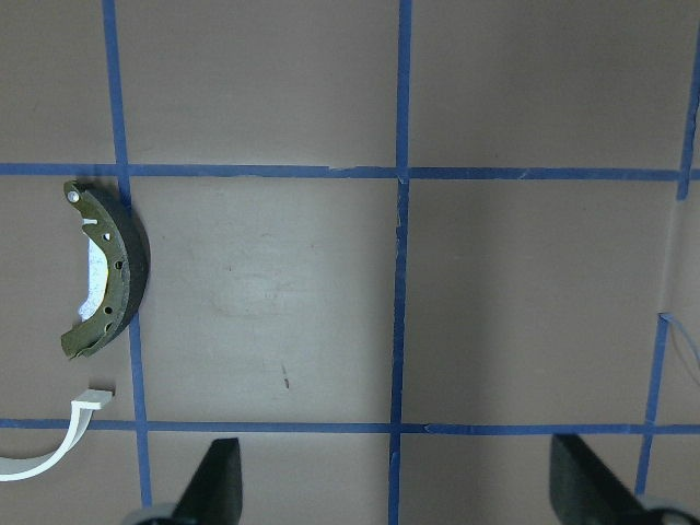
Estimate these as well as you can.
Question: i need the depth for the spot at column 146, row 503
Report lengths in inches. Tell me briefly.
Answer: 19.5 inches, roughly.

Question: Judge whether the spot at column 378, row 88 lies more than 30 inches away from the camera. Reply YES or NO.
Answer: NO

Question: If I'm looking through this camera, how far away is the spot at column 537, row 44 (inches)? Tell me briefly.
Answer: The depth is 16.2 inches.

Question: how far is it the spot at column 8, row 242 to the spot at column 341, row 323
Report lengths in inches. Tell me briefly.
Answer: That's roughly 11.9 inches.

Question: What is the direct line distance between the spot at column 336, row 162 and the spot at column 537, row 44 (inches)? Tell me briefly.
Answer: 7.5 inches

